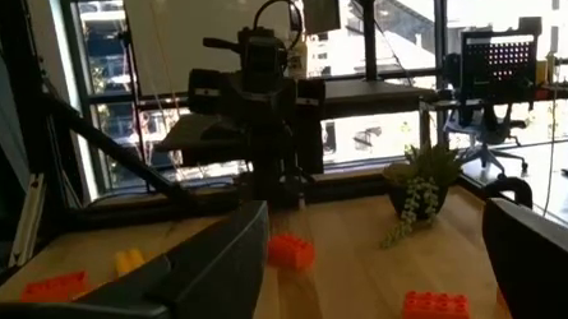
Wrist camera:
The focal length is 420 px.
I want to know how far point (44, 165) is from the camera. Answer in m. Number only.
0.725
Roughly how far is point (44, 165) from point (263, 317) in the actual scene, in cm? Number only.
48.2
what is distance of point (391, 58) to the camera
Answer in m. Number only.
3.426
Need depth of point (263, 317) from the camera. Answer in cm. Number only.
45.0
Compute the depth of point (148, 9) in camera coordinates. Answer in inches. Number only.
117.4
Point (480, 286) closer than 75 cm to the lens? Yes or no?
yes
